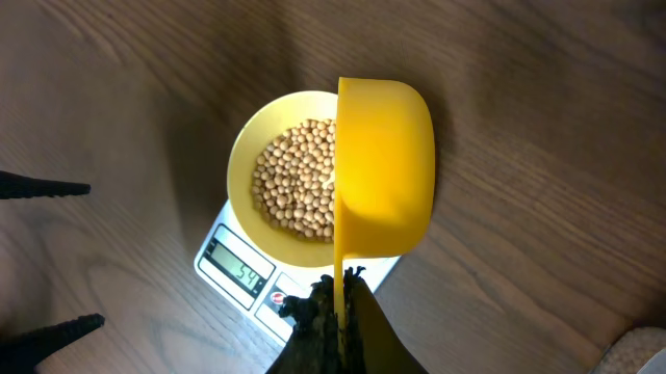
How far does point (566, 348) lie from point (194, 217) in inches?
13.63

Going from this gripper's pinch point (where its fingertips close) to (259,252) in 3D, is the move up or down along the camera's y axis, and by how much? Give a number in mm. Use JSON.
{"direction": "down", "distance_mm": 26}

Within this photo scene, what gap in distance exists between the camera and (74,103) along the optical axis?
381 millimetres

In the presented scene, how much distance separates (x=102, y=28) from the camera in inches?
14.62

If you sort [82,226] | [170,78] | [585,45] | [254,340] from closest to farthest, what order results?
[585,45] → [254,340] → [170,78] → [82,226]

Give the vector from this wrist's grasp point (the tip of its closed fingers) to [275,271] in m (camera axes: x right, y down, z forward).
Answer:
(-0.048, 0.042, 0.205)

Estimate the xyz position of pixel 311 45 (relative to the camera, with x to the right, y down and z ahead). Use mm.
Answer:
(-17, -130, 312)

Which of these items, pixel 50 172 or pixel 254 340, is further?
pixel 50 172

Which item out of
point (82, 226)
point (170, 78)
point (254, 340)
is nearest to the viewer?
point (254, 340)

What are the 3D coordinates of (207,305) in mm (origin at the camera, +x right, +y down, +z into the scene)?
(-123, 122, 339)

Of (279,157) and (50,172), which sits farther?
(50,172)

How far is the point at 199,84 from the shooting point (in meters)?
0.340

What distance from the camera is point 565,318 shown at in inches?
10.28

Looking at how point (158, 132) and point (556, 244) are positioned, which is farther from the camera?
point (158, 132)

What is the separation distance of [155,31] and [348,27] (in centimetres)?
20.8

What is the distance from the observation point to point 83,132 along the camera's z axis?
1.238 ft

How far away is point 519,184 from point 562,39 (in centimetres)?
11.7

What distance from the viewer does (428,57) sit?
0.287 metres

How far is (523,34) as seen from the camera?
0.268 metres

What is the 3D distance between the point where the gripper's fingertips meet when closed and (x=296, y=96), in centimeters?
16.7

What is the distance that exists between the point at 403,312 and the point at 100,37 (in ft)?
1.405

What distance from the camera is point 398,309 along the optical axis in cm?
29.3

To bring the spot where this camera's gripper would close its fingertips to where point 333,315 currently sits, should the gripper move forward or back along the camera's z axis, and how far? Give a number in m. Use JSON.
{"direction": "back", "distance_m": 0.018}

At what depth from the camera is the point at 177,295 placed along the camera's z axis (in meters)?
0.348

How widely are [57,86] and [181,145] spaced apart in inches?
7.23

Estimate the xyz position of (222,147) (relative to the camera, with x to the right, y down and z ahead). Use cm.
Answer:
(-10.7, -3.8, 33.4)

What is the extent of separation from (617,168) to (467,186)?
107 mm
